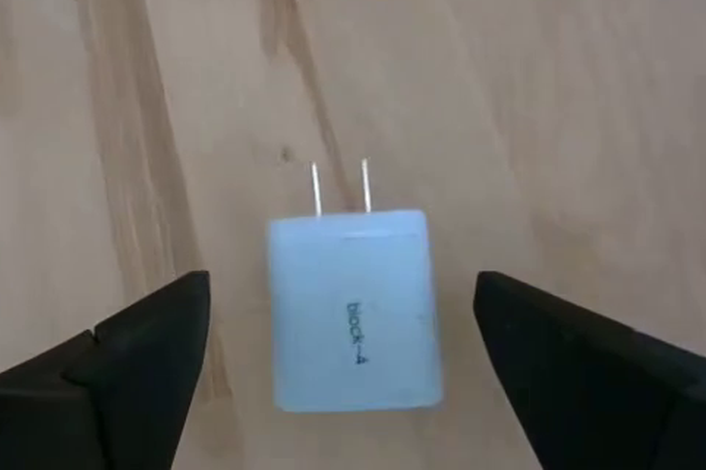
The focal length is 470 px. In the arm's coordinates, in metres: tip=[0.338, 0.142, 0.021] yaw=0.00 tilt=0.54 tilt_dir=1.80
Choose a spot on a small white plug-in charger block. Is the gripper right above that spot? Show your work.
Small white plug-in charger block: pixel (349, 308)
Where the gripper would land: (341, 288)
Offset right in the image: about 0.002 m
Offset up in the image: about -0.005 m
Image right, in the arm's axes = (cos(yaw), sin(yaw)) = (cos(0.00), sin(0.00)) = (1.000, 0.000)
Image up, in the arm's axes = (-sin(yaw), cos(yaw)) = (0.000, 1.000)
Move = offset right * image right + offset up * image up = 0.002 * (1.000, 0.000) + (-0.005) * (0.000, 1.000) = (0.002, -0.005) m
Target = tip + move = (0.338, 0.142) + (0.002, -0.005) = (0.340, 0.137) m
Length of the move = sqrt(0.002^2 + (-0.005)^2) = 0.005 m
Lined up (within 0.02 m)? 0.005 < 0.02, so yes
